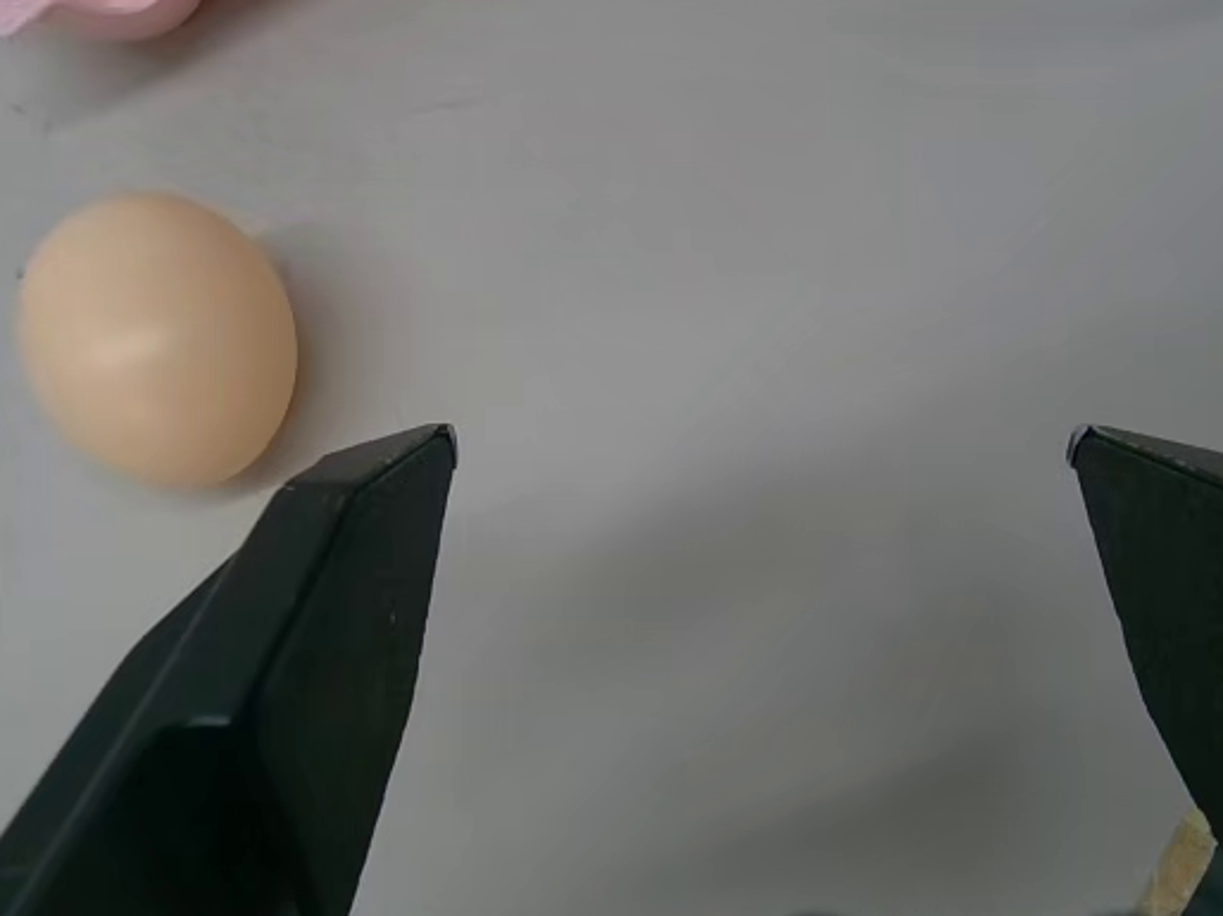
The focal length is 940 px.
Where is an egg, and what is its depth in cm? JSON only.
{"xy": [155, 329], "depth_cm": 13.7}
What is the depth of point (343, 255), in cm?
17.1
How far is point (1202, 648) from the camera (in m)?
0.080
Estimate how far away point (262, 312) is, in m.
0.147
